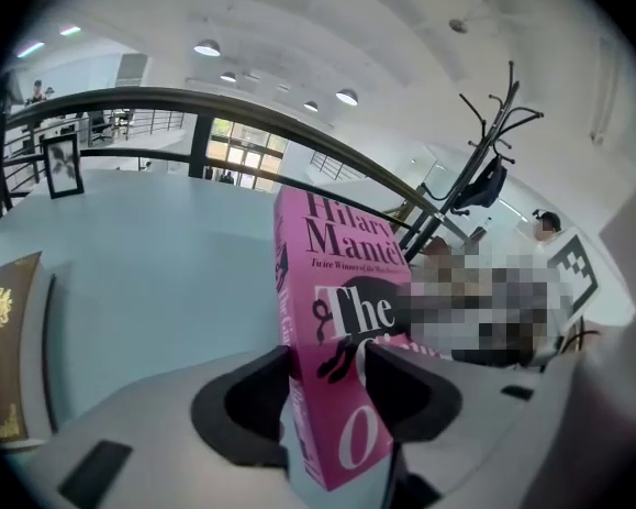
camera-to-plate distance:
no plate visible
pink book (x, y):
(338,276)
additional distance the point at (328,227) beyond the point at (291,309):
5.6 cm
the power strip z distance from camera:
not found
